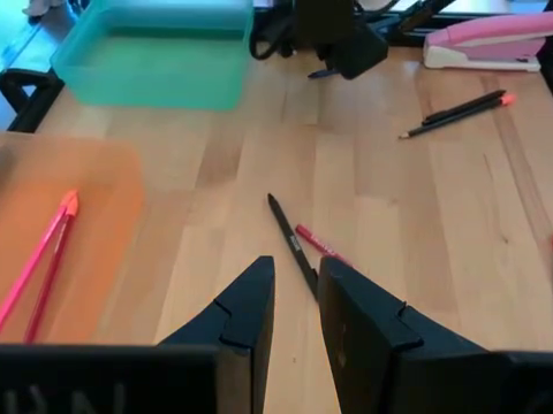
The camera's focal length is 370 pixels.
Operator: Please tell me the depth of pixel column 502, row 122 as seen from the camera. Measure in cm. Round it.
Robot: 51
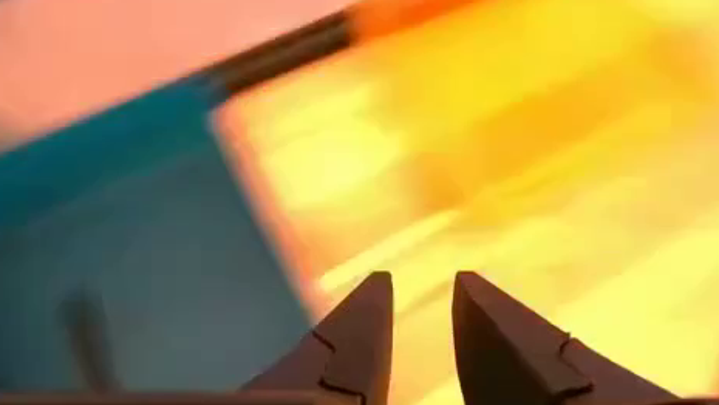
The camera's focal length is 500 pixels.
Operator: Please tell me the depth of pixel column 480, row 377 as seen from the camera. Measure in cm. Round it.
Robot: 8
